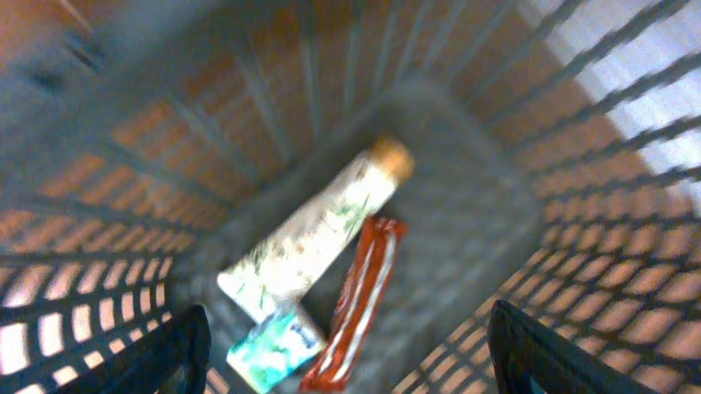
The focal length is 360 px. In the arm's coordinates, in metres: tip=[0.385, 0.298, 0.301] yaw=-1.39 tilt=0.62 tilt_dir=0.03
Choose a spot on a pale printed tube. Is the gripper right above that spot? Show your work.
Pale printed tube: at (312, 241)
Going straight down, the gripper lands at: (320, 275)
Error right in the image ~ -0.008 m
Error up in the image ~ 0.032 m
Image right, in the arm's axes = (cos(yaw), sin(yaw)) = (cos(-1.39), sin(-1.39)) = (0.180, -0.984)
Image up, in the arm's axes = (-sin(yaw), cos(yaw)) = (0.984, 0.180)
Move = error right * image right + error up * image up = -0.008 * (0.180, -0.984) + 0.032 * (0.984, 0.180) = (0.030, 0.014) m
New position = tip + move = (0.385, 0.298) + (0.030, 0.014) = (0.415, 0.312) m
Length of the move = sqrt(0.030**2 + 0.014**2) = 0.033 m
Lined up (within 0.02 m)? 0.033 >= 0.02, so no
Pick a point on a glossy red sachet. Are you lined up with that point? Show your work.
Glossy red sachet: at (359, 301)
Going straight down, the gripper lands at: (320, 275)
Error right in the image ~ 0.037 m
Error up in the image ~ -0.024 m
Image right, in the arm's axes = (cos(yaw), sin(yaw)) = (cos(-1.39), sin(-1.39)) = (0.180, -0.984)
Image up, in the arm's axes = (-sin(yaw), cos(yaw)) = (0.984, 0.180)
Move = error right * image right + error up * image up = 0.037 * (0.180, -0.984) + (-0.024) * (0.984, 0.180) = (-0.017, -0.041) m
New position = tip + move = (0.385, 0.298) + (-0.017, -0.041) = (0.368, 0.257) m
Length of the move = sqrt((-0.017)**2 + (-0.041)**2) = 0.044 m
Lined up (within 0.02 m)? 0.044 >= 0.02, so no
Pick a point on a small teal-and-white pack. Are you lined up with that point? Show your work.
Small teal-and-white pack: at (274, 345)
Going straight down, the gripper lands at: (320, 275)
Error right in the image ~ -0.041 m
Error up in the image ~ -0.061 m
Image right, in the arm's axes = (cos(yaw), sin(yaw)) = (cos(-1.39), sin(-1.39)) = (0.180, -0.984)
Image up, in the arm's axes = (-sin(yaw), cos(yaw)) = (0.984, 0.180)
Move = error right * image right + error up * image up = -0.041 * (0.180, -0.984) + (-0.061) * (0.984, 0.180) = (-0.067, 0.029) m
New position = tip + move = (0.385, 0.298) + (-0.067, 0.029) = (0.318, 0.327) m
Length of the move = sqrt((-0.067)**2 + 0.029**2) = 0.073 m
Lined up (within 0.02 m)? 0.073 >= 0.02, so no
